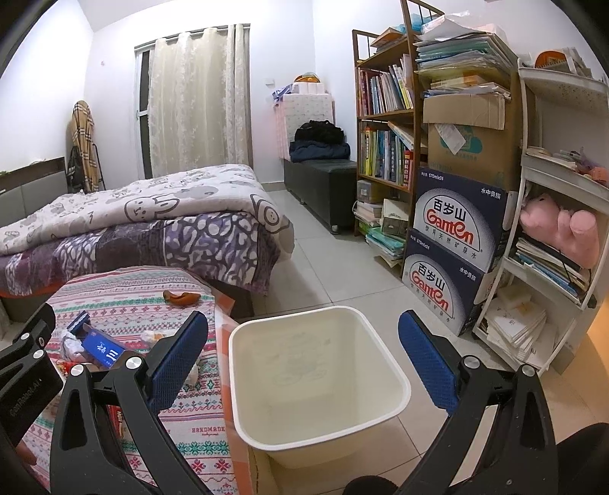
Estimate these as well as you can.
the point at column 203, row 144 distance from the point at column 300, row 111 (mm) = 1149
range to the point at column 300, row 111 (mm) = 1887
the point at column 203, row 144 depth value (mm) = 2247
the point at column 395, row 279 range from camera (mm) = 947
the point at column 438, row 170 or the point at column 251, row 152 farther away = point at column 251, row 152
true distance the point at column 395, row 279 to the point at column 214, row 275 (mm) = 720
